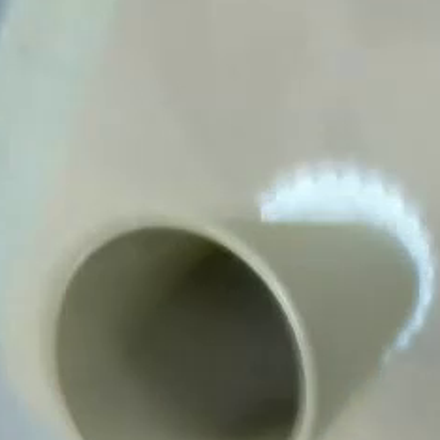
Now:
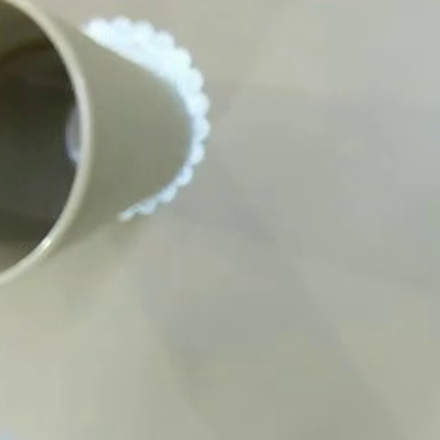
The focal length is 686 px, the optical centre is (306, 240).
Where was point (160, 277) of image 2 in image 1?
[405, 423]
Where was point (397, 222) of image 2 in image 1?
out of view
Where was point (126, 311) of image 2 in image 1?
out of view
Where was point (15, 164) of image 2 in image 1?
[242, 340]
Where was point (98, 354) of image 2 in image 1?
out of view
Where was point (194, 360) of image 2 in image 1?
out of view
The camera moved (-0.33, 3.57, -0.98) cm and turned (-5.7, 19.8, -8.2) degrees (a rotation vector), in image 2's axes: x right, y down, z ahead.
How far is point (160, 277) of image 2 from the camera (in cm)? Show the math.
Same point in image 1: (405, 423)
Lens distortion: too large to triangulate
Depth by eye ≈ 33.3 cm
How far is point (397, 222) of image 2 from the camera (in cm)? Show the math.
Same point in image 1: out of view, so can't triangulate
Depth by eye ≈ 32.2 cm
